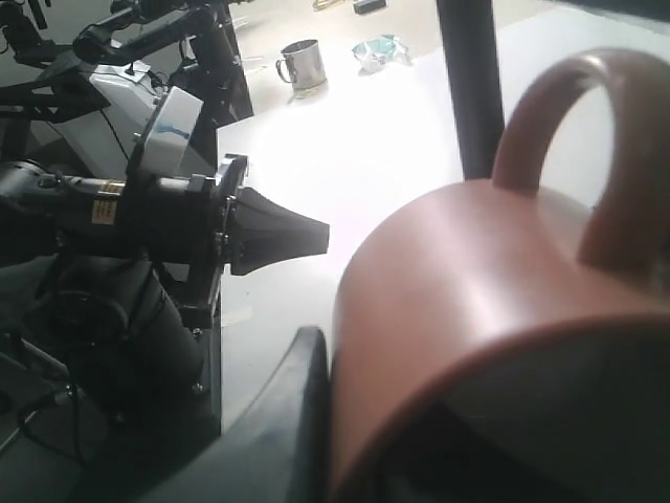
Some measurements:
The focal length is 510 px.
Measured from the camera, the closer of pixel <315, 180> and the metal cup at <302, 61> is pixel <315, 180>.
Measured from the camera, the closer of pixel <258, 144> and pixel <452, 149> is pixel <452, 149>.
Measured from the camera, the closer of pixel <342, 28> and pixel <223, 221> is pixel <223, 221>.
